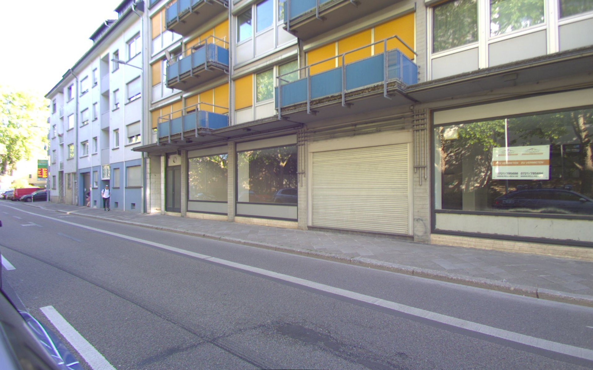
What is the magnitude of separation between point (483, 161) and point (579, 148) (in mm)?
3366

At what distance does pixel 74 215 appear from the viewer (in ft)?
69.1

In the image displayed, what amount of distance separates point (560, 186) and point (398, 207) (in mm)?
14262

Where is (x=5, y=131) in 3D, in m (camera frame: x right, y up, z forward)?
(-65.69, 11.61, 70.56)

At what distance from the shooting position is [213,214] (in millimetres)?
14188

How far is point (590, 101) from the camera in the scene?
592 cm

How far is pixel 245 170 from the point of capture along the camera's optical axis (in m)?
13.5

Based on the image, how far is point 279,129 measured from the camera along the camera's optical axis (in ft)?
37.1

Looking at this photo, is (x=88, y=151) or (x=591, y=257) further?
(x=88, y=151)

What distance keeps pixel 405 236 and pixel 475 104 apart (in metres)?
3.56

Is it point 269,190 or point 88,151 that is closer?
point 269,190

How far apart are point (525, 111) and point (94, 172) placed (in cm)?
2907

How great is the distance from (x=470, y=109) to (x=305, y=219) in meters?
5.72

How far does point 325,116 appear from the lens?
31.2ft

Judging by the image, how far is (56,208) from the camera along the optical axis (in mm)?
29274

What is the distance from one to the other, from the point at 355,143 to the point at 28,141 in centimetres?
9321

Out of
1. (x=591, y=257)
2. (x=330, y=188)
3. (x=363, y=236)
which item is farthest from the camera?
(x=330, y=188)

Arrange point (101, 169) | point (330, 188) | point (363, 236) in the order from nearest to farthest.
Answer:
point (363, 236) < point (330, 188) < point (101, 169)

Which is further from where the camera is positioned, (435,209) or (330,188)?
(330,188)

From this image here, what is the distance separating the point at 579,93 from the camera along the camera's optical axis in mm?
5997

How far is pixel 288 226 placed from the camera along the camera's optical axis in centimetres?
1105

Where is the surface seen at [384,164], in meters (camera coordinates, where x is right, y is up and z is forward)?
(2.61, 0.54, 8.67)

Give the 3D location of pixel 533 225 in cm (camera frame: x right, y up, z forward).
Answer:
(509, -85, 650)
